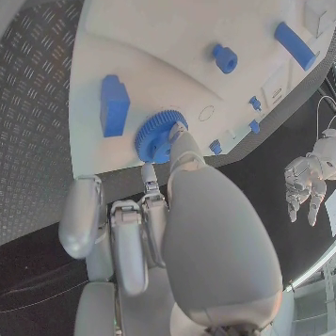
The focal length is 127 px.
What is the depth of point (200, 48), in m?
0.061
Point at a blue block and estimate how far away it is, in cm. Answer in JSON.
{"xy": [113, 104], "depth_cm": 5.1}
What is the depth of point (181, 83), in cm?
9.4
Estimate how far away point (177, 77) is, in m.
0.087
